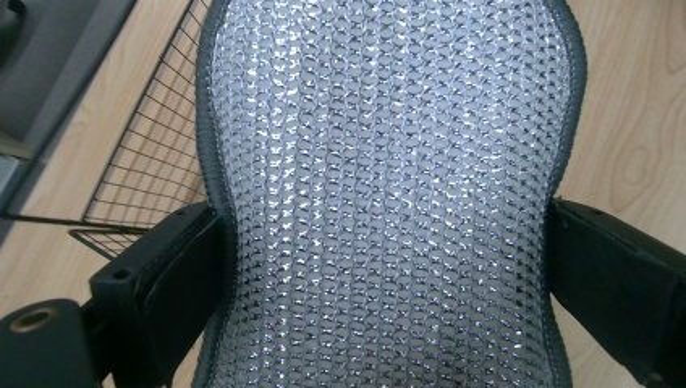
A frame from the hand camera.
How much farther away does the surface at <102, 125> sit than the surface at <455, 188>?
27.0 centimetres
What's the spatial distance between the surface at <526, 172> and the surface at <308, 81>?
5.1 centimetres
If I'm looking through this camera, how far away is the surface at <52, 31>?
117.1 centimetres
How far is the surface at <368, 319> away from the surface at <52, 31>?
157.9 centimetres
